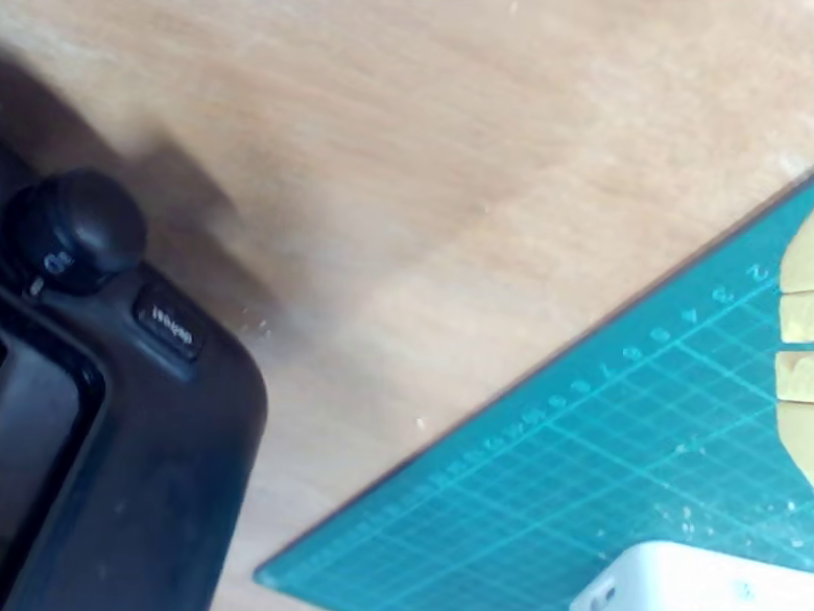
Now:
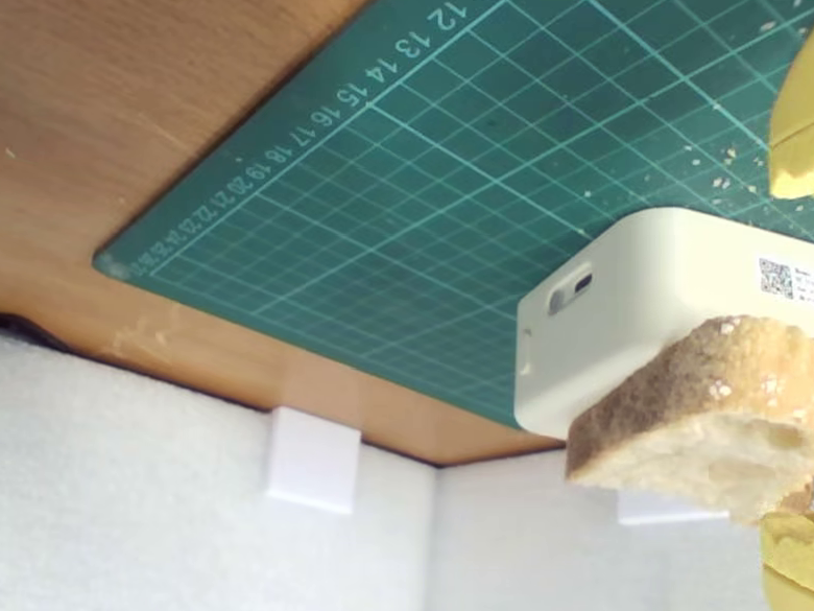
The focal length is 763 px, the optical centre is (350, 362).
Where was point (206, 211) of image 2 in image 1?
[339, 543]
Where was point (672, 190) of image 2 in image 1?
[663, 528]
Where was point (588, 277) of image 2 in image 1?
[612, 589]
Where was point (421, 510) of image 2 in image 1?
out of view
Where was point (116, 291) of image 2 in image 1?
[264, 597]
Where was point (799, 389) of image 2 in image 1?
out of view
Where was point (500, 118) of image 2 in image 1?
[535, 490]
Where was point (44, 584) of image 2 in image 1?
out of view
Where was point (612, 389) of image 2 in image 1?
out of view
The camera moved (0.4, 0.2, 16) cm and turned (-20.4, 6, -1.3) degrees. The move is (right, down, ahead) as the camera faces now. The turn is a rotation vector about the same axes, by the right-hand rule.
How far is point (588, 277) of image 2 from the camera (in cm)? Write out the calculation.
Same point in image 1: (612, 589)
Lens distortion: small
Without the rotation = (612, 589) rotated by (20.4, -6, 1.3) degrees = (514, 313)
Shift in x = 514 − 588 = -74 px
Pixels from centre = 514 − 350 = 164 px
Depth = (focal length × move right − pixels from centre × move ahead) / shift = (763 × 0.4 − 164 × 16) / (-74) = (305.2 − 2624) / (-74) = -2318.8 / (-74) = 31.3 cm
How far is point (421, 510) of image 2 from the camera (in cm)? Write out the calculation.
Same point in image 1: out of view, so can't triangulate
Depth ≈ 65.7 cm
